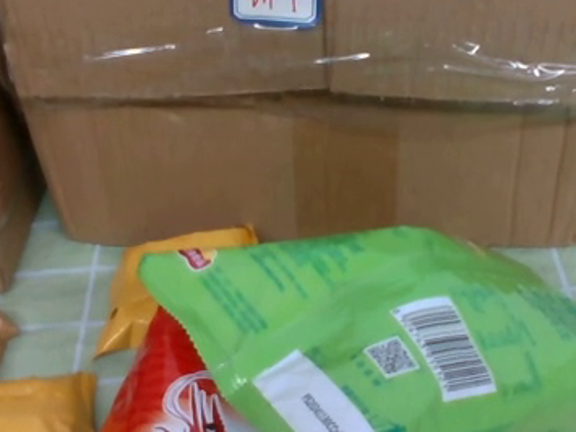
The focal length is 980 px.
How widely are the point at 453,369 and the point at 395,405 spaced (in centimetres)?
3.2

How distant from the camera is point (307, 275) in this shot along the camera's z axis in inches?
14.23

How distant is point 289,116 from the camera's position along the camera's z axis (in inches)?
17.88

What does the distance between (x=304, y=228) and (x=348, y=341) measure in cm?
17.4

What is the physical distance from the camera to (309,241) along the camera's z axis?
1.240ft

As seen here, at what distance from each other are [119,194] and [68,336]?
7.6 cm

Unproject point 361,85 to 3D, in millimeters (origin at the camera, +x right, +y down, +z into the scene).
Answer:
(32, -57, 431)

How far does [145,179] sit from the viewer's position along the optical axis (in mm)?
490

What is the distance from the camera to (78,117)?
46.5 centimetres

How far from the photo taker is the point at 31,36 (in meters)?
0.43

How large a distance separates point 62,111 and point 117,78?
1.51 inches

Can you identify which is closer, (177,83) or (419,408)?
(419,408)

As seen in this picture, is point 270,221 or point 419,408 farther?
point 270,221

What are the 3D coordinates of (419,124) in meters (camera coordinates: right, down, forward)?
(0.060, -0.042, 0.453)

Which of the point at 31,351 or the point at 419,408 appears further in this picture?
the point at 31,351

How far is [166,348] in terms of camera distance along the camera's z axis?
0.37m

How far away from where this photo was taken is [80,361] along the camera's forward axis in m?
0.47

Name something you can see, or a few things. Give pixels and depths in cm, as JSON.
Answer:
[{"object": "green bag", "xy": [395, 340], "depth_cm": 33.2}]
